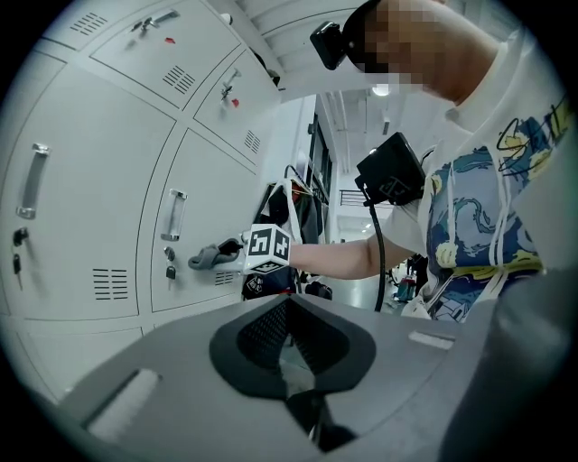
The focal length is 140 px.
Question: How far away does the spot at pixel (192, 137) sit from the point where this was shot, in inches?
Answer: 9.5in or so.

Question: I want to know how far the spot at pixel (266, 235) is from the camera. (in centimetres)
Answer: I'd say 25.8cm.

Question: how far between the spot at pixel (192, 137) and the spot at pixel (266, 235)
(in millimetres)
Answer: I get 289mm.

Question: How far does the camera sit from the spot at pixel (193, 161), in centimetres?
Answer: 26.0cm, roughly.

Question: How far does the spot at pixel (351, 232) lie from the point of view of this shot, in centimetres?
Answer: Estimated at 578.2cm.

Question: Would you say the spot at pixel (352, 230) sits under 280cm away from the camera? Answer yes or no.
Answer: No.

